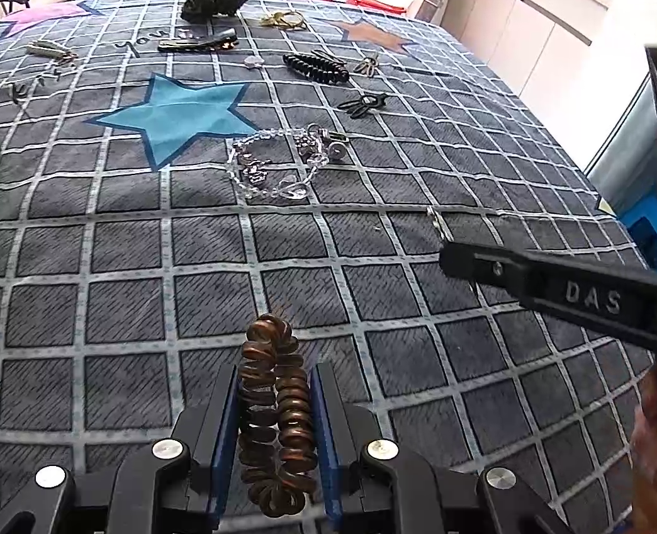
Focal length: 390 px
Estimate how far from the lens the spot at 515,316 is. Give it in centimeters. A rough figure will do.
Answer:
Approximately 22 centimeters.
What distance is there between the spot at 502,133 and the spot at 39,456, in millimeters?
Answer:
Approximately 455 millimeters.
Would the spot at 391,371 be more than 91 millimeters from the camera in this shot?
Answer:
Yes.
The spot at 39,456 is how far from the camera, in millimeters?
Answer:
Approximately 108 millimeters.
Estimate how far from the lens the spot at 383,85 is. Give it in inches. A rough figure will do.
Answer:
Approximately 14 inches.
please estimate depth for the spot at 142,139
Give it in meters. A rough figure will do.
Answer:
Approximately 0.23 meters.
